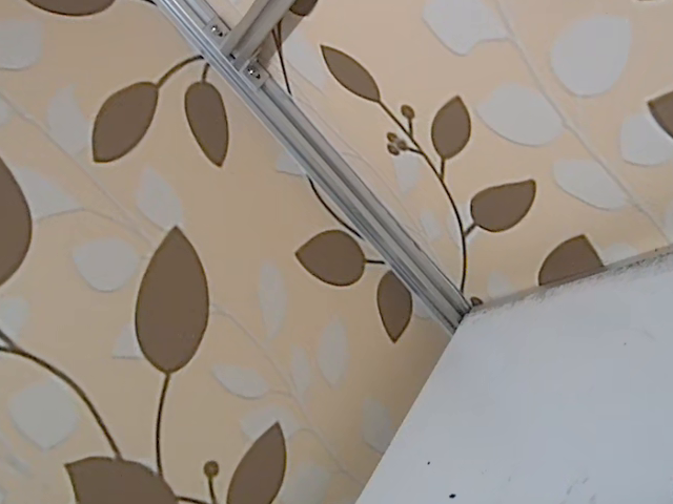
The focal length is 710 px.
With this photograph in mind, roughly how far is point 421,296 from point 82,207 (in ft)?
1.412

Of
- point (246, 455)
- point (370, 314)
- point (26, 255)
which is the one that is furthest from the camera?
point (370, 314)

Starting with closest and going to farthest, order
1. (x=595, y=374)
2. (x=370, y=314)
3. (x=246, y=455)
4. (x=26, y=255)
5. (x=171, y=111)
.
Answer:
1. (x=595, y=374)
2. (x=26, y=255)
3. (x=246, y=455)
4. (x=171, y=111)
5. (x=370, y=314)

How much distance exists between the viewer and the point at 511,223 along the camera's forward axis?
0.789m

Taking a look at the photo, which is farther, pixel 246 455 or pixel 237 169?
pixel 237 169

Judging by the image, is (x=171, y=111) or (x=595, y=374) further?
(x=171, y=111)

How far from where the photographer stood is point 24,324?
69.5 centimetres

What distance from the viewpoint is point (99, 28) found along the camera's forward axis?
2.656 feet

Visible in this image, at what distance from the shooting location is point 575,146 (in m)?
0.676

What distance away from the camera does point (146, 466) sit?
71.8 cm

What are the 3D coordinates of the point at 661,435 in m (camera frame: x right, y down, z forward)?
(0.229, 0.122, 0.485)

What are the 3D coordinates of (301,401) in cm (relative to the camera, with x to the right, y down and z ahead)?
(-3.9, 16.7, 82.1)

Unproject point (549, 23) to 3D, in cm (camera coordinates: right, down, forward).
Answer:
(18.3, -18.0, 61.2)

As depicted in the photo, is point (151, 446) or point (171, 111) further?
point (171, 111)

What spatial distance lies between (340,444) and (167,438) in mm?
208

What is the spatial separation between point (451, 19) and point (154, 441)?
0.491 meters

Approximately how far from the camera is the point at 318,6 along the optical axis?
0.753 m

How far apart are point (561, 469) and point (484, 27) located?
1.210ft

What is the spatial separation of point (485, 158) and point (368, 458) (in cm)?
36.2

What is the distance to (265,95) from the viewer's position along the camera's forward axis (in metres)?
0.870

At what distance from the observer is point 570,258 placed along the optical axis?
76.9cm

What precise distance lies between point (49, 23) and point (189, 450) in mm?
456

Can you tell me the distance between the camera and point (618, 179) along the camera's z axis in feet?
2.192
